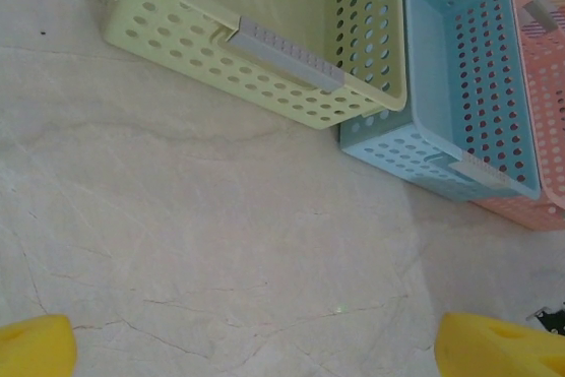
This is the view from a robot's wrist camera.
Determine whether the gripper is lined up with the yellow basket at pixel x=290, y=24 to a tolerance of 1 inch. Reply YES or NO. Answer: NO.
In gripper-forward terms, how far away is the yellow basket at pixel x=290, y=24 from the tips in inches? Write numbers in words. Answer: Twelve inches.
